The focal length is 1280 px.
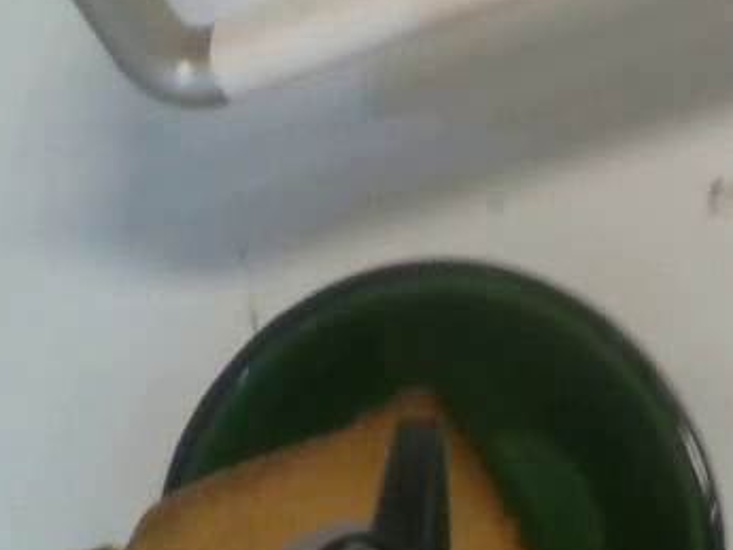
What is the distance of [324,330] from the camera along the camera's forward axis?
361mm

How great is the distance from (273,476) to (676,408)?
0.366 feet

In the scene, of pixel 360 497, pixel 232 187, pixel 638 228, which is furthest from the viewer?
pixel 232 187

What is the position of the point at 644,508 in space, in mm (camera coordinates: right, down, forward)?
(75, 63, 346)

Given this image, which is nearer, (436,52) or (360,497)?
(360,497)

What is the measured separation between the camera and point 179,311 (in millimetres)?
441

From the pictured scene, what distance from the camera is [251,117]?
44.2 centimetres

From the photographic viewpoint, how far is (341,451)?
36.5cm

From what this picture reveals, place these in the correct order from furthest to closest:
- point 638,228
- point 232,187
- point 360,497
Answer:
point 232,187 > point 638,228 > point 360,497

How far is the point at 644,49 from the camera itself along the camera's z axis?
1.304 feet

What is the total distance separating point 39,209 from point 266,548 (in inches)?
6.90

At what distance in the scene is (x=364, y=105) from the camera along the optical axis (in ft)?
1.41

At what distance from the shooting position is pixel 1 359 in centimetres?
46.1

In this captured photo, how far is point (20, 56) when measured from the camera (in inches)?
18.83

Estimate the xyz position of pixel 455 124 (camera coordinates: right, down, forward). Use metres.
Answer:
(0.029, -0.049, 0.416)

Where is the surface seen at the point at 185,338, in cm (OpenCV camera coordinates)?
(-6.0, 2.1, 43.9)

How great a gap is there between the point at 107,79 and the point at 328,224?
0.10 meters

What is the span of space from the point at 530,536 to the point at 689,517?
73 millimetres

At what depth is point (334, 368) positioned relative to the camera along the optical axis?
0.37 metres

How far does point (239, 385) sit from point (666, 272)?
13.2cm

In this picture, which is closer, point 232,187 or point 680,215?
point 680,215

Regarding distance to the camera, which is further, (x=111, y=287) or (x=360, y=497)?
(x=111, y=287)

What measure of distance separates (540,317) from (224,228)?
5.68 inches
